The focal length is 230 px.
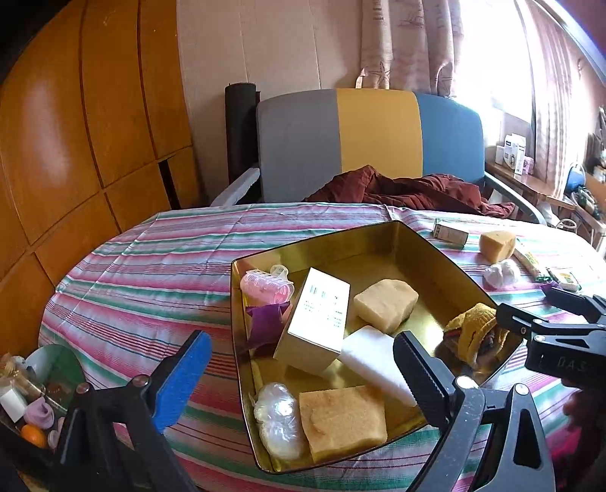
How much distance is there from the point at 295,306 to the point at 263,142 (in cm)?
99.2

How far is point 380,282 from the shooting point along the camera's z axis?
10.86 inches

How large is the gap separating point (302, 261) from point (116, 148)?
947 mm

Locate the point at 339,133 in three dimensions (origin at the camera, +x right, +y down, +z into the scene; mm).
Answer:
(168, -579, 905)

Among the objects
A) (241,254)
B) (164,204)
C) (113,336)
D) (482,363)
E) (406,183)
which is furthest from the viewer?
(164,204)

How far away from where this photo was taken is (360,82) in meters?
0.915

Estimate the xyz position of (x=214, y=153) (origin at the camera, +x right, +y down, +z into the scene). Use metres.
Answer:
(-0.545, -0.699, 1.266)

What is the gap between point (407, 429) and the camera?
0.530 ft

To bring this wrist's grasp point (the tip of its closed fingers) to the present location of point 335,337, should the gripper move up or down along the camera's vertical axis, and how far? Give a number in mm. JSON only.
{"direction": "down", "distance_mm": 31}

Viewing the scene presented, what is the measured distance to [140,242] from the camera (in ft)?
1.778

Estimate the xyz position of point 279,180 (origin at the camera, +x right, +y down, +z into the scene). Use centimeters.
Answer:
(-10.3, -39.7, 104.4)

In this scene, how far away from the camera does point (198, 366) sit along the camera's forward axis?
0.308ft

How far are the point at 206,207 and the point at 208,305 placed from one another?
1.345ft

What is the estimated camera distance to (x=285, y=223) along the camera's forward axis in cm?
50.3

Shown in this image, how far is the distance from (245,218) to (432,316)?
1.514ft

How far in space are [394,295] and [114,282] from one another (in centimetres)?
55.8

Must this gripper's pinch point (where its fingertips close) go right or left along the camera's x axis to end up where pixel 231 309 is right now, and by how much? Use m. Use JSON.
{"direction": "left", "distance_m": 0.076}

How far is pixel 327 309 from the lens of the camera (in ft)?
0.739

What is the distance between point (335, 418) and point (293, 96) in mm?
1159

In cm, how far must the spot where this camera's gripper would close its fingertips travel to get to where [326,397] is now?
8.8

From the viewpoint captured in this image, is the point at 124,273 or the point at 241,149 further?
the point at 241,149

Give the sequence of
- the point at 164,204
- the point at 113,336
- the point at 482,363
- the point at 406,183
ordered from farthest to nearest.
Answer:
the point at 164,204, the point at 406,183, the point at 113,336, the point at 482,363

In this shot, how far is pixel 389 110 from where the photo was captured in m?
0.822

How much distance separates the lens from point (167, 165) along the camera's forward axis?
1003mm

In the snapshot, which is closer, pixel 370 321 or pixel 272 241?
pixel 370 321

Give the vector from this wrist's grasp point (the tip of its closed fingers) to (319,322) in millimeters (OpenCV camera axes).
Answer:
(17, 18, 77)

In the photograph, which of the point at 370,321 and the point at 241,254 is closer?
the point at 370,321
